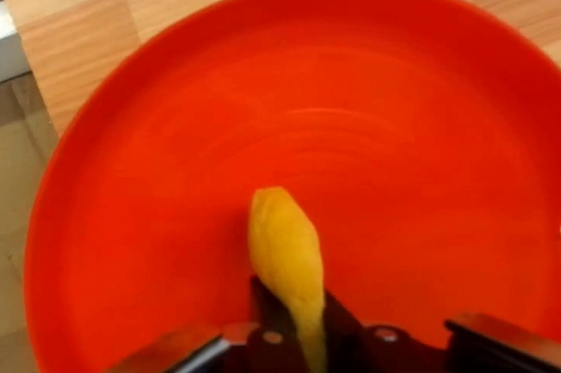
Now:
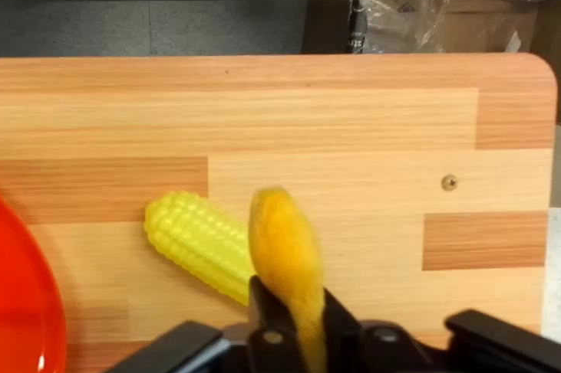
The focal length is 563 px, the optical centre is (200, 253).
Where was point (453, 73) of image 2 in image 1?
out of view
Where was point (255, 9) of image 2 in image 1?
out of view
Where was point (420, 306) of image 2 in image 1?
out of view
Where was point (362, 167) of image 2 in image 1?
out of view
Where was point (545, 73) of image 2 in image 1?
out of view
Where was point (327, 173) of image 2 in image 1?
out of view
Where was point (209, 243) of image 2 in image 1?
out of view
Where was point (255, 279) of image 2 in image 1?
moved
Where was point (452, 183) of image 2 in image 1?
out of view
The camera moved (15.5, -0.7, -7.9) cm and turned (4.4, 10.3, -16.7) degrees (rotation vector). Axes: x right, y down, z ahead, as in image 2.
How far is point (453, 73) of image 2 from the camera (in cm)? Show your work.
Match in image 1: out of view, so can't triangulate
Estimated depth ≈ 27.9 cm
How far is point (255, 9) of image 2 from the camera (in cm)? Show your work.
Match in image 1: out of view, so can't triangulate
Estimated depth ≈ 83.4 cm
